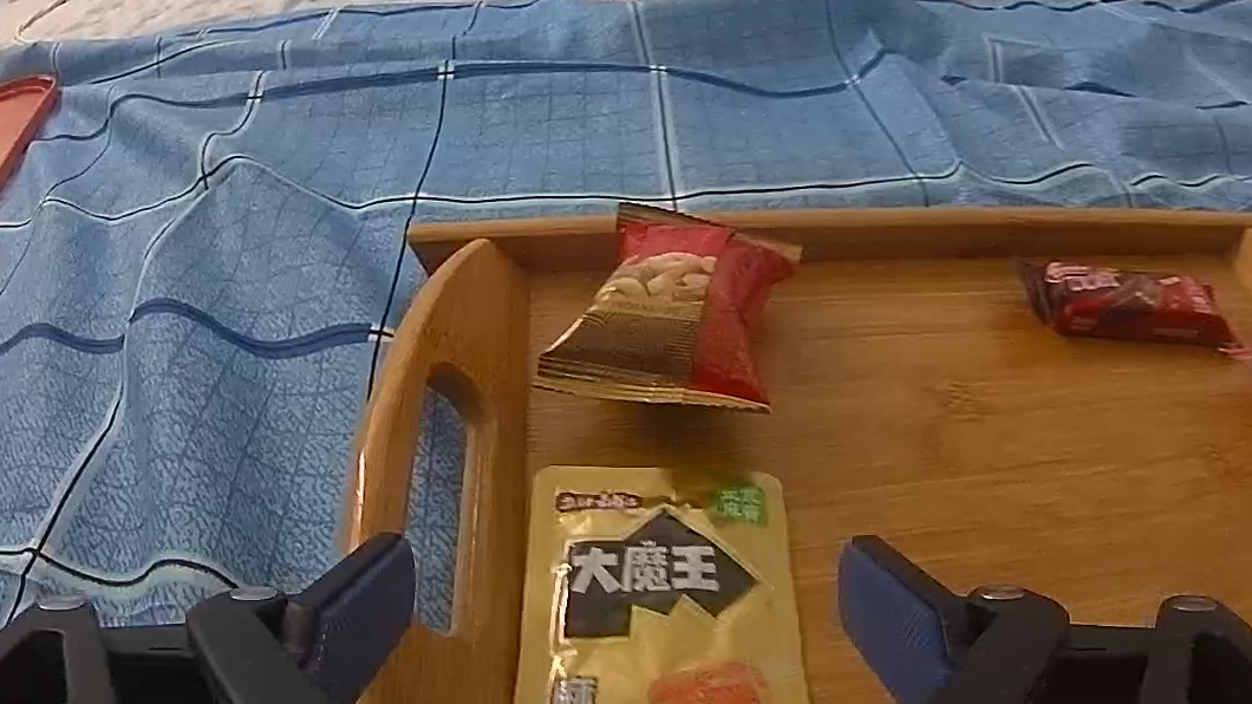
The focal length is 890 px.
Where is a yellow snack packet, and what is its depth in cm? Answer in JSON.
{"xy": [667, 630], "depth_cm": 19.1}
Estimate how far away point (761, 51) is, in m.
0.468
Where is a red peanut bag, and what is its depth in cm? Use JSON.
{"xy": [679, 328], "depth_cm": 23.5}
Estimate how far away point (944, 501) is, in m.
0.228
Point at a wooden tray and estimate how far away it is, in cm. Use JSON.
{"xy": [1051, 488], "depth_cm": 22.9}
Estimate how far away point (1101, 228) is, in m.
0.313
